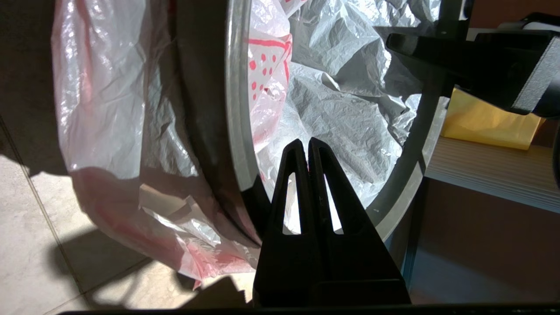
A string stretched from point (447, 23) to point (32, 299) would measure 521 mm.
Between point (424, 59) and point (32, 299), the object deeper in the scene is point (32, 299).
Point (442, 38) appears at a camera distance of 238 mm.
